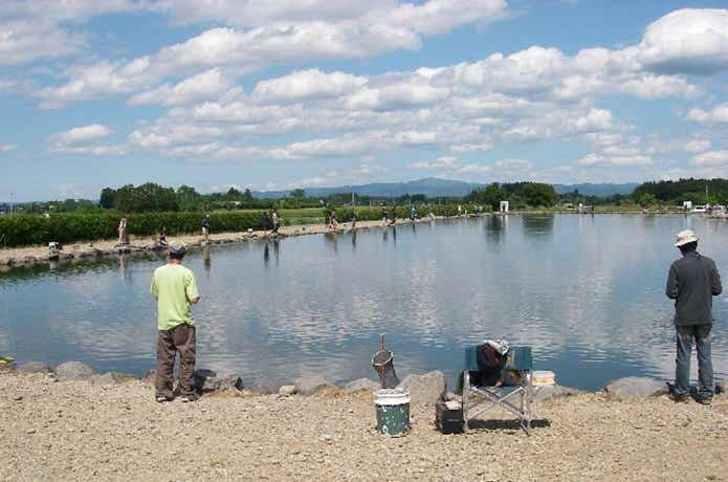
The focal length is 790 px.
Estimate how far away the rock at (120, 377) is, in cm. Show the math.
Edge pixels: (106, 377), (135, 377)
Physical span: about 37.9 cm
Span in pixels = 135 - 106 = 29 px
Distance from the camera = focal length * physical span / span in pixels = 790 * 37.9 / 29 = 1032.4 cm
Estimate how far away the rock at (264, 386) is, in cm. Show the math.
Edge pixels: (250, 384), (279, 386)
Physical span: about 36.4 cm
Span in pixels = sqrt((279 - 250)^2 + (386 - 384)^2) = 29 px
Distance from the camera = focal length * physical span / span in pixels = 790 * 36.4 / 29 = 991.6 cm
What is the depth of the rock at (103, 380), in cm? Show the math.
Edge pixels: (89, 381), (114, 379)
Physical span: about 32.2 cm
Span in pixels = sqrt((114 - 89)^2 + (381 - 379)^2) = 25 px
Distance from the camera = focal length * physical span / span in pixels = 790 * 32.2 / 25 = 1017.5 cm
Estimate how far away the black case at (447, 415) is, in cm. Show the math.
Edge pixels: (449, 400), (449, 434)
Physical span: about 32.3 cm
Span in pixels = 434 - 400 = 34 px
Distance from the camera = focal length * physical span / span in pixels = 790 * 32.3 / 34 = 750.5 cm
